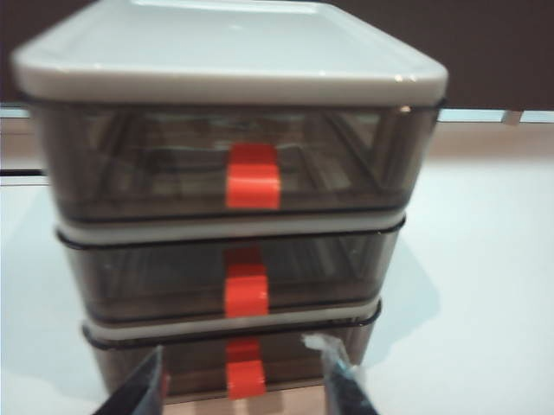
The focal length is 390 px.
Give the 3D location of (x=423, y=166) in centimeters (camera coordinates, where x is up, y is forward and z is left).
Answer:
(4.7, 43.4, -15.3)

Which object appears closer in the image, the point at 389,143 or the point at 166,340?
the point at 389,143

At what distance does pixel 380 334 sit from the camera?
234 mm

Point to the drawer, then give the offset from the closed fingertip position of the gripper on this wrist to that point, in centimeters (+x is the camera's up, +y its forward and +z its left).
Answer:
[228, 173], offset (4.9, 2.6, 0.8)

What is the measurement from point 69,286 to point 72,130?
0.17 metres

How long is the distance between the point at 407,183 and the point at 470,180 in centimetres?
30.4

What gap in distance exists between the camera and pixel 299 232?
0.15 meters

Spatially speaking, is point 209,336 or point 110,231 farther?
point 209,336

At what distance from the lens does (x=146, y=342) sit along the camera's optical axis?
0.538 feet

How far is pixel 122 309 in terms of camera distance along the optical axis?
0.16 m

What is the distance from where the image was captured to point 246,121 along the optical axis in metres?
0.12

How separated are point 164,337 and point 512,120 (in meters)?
0.55

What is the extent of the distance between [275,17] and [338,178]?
12.7 cm

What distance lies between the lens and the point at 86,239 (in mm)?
134

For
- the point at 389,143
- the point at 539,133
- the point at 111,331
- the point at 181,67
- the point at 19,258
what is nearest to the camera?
the point at 181,67

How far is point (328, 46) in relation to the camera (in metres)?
0.16

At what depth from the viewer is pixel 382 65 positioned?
0.438ft

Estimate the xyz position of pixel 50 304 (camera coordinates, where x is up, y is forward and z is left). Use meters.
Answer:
(-0.058, 0.239, 0.142)
